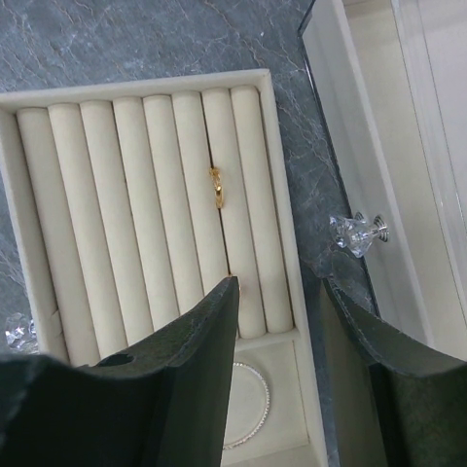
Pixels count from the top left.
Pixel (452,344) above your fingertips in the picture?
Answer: No.
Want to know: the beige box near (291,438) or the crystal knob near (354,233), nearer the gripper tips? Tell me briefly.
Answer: Closer one's the crystal knob.
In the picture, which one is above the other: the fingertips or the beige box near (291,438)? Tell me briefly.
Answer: The fingertips appear above the beige box near (291,438) in the picture.
